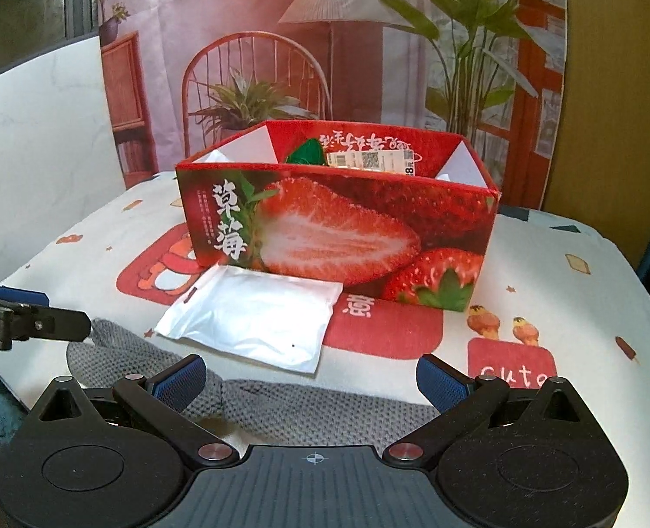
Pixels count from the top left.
Question: How much distance separates the camera from the spot at pixel (218, 262)?
Answer: roughly 35.0 cm

Question: Report the depth value at the spot at pixel (116, 63).
Answer: roughly 68.2 cm

Question: Please tell me whether the spot at pixel (220, 242) or the spot at pixel (292, 322) is farther from the camera.
Answer: the spot at pixel (220, 242)

Question: I need to know which is nearer the camera, the spot at pixel (97, 207) or the spot at pixel (235, 494).
Answer: the spot at pixel (235, 494)

